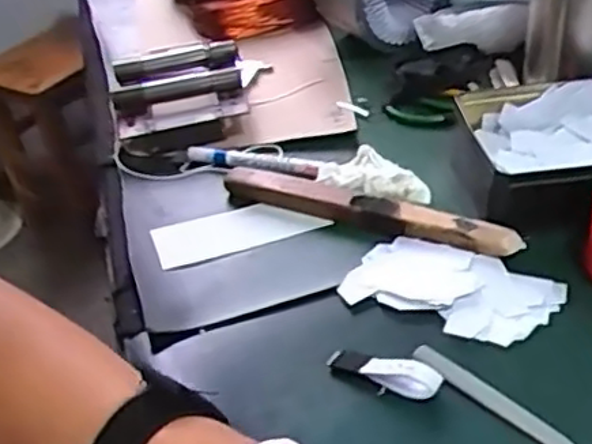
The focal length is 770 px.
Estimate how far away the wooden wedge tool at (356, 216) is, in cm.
69.5
